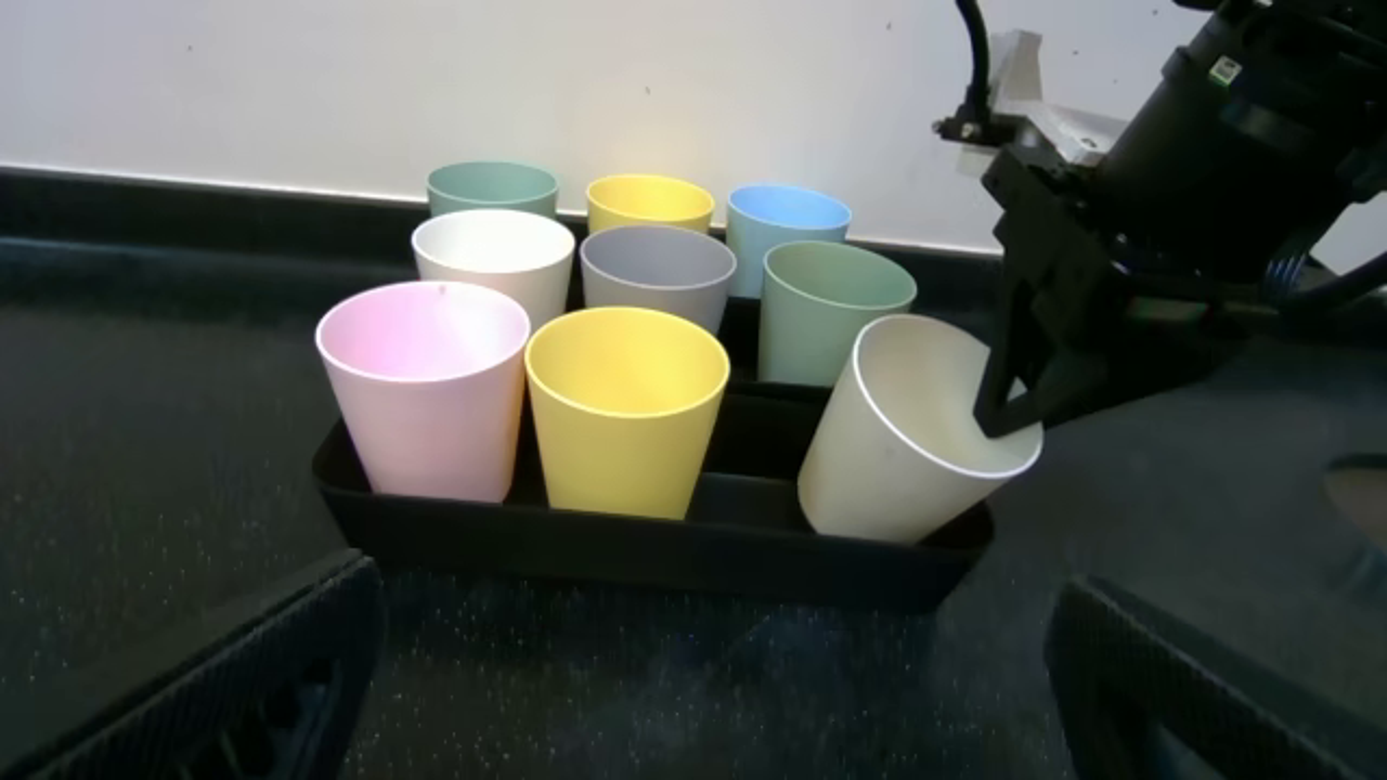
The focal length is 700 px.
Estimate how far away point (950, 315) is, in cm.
52.9
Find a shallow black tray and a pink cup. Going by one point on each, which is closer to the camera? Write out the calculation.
Shallow black tray: at (649, 551), depth ≈ 28.3 cm
Pink cup: at (425, 391), depth ≈ 24.7 cm
Comparison: 24.7 < 28.3
Answer: pink cup
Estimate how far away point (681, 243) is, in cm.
37.9
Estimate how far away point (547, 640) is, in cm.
26.6
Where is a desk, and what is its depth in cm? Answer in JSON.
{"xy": [150, 434], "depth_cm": 34.0}
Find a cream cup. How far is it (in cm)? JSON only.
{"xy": [893, 443], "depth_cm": 25.0}
